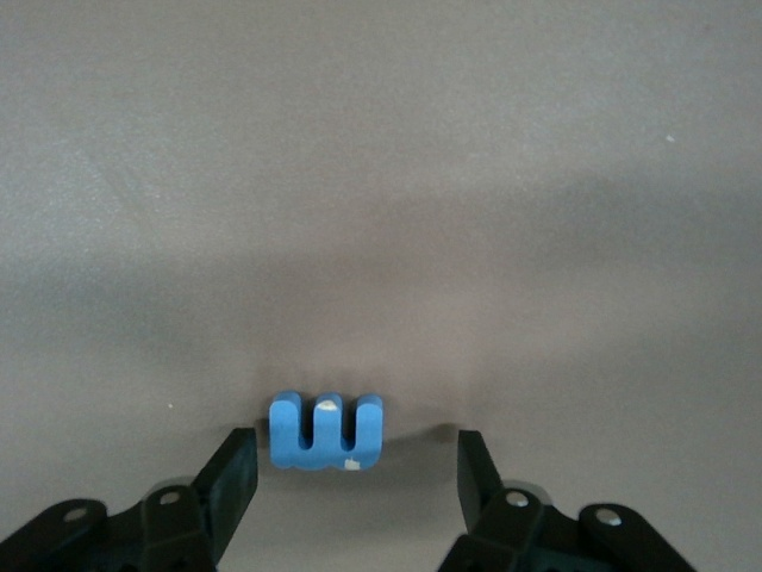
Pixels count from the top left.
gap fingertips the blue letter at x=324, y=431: 2.8 cm
